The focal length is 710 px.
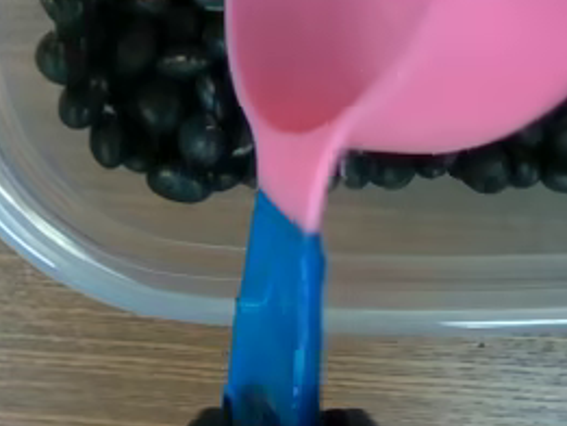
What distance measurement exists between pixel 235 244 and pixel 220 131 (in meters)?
0.067

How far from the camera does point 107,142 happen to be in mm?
119

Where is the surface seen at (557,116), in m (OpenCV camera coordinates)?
(0.052, -0.018, 0.132)

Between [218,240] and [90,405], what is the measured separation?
6.1cm

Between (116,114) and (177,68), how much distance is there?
0.044ft

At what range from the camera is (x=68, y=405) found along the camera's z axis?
19.7cm

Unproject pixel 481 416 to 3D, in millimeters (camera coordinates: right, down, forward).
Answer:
(57, 59, 206)

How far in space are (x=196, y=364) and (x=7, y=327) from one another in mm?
51

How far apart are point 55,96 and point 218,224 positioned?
1.99 inches

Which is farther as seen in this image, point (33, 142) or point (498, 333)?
point (498, 333)

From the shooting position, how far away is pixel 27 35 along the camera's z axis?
0.532 ft

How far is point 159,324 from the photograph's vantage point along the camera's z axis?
19.0 cm

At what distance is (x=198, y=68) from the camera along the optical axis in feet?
0.382

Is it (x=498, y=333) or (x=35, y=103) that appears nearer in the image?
(x=35, y=103)

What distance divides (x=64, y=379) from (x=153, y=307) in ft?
0.329

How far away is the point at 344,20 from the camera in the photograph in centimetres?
9.7

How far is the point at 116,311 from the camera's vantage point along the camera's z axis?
0.616ft

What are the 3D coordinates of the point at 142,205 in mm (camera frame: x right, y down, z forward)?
(-36, -2, 178)

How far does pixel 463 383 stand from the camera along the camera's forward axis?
7.95 inches

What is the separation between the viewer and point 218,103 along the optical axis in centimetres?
11.8
